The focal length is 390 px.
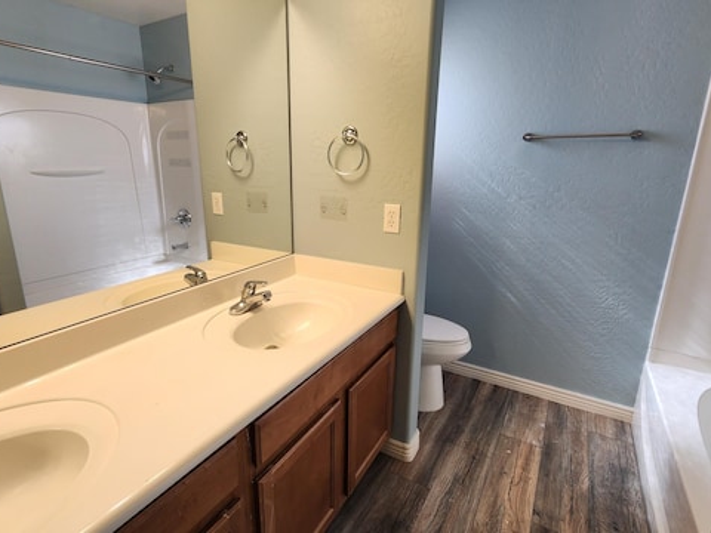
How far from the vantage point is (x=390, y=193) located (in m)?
1.58

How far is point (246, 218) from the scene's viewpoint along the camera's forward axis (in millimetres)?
1696

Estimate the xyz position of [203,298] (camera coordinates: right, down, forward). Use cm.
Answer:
(-56, 12, 140)

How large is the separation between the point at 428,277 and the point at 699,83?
1545 mm

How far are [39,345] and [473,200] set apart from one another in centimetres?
211

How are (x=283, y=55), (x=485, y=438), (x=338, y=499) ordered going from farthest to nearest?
(x=485, y=438) > (x=283, y=55) > (x=338, y=499)

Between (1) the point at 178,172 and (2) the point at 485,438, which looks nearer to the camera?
(1) the point at 178,172

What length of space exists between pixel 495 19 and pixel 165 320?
7.16ft

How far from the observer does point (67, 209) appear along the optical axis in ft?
3.26

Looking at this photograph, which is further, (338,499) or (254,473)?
(338,499)

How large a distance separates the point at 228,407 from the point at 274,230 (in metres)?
1.10

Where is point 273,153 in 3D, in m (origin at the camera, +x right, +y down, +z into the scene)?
(-0.38, -0.52, 1.75)

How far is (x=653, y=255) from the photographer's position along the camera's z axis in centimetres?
197

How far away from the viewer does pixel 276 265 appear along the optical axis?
5.75 feet

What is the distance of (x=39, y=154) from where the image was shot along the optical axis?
919mm

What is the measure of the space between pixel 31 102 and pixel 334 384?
3.60 ft

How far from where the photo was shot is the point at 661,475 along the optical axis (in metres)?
1.56

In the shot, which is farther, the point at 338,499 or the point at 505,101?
the point at 505,101

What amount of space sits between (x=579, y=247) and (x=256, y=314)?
1.71m

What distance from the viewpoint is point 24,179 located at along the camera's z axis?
0.91 meters

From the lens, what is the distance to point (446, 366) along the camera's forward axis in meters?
2.66

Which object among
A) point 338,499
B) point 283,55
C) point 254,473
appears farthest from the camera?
point 283,55

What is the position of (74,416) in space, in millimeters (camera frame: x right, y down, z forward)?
(-589, 315, 775)
